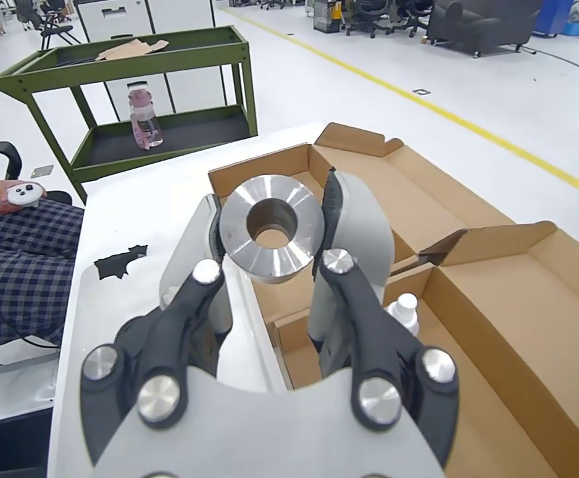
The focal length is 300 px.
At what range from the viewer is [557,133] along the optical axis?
176.2 cm

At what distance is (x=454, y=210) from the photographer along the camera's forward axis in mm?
537

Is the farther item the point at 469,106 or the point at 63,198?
the point at 469,106

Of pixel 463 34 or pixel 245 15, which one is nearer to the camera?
pixel 463 34

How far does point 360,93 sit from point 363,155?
2005mm

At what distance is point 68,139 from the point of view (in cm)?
202.2

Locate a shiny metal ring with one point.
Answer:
(271, 232)

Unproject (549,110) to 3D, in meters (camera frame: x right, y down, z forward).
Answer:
(1.879, -0.904, 1.959)

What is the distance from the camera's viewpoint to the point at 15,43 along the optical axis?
157.94 inches

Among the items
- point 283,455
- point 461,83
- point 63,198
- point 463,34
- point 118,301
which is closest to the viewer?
point 283,455

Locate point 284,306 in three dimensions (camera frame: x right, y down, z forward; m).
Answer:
(-0.011, 0.091, 0.421)

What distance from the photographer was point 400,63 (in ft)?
8.99

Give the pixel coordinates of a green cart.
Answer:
(131, 86)

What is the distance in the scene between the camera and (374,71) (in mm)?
2620

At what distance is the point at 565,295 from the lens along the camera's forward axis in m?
0.39

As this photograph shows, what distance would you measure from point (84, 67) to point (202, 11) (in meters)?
1.25

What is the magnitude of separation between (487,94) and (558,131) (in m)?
0.63

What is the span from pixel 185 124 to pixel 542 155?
1.97m

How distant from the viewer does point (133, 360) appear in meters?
0.07
